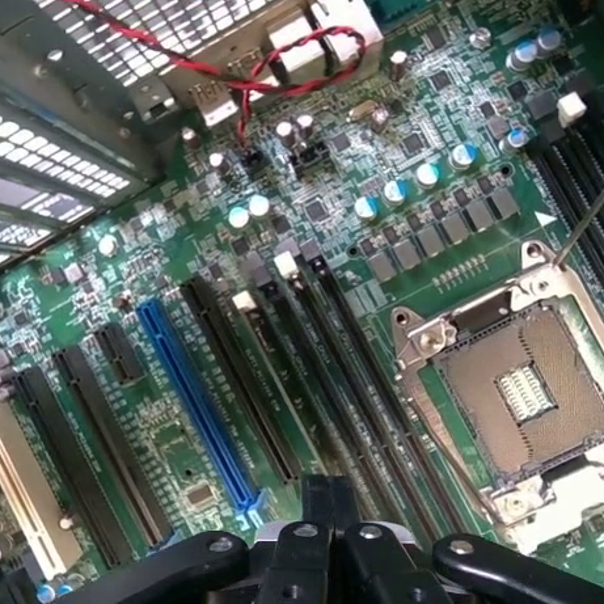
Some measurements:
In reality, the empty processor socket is 49 millimetres wide.
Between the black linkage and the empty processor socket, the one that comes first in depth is the black linkage.
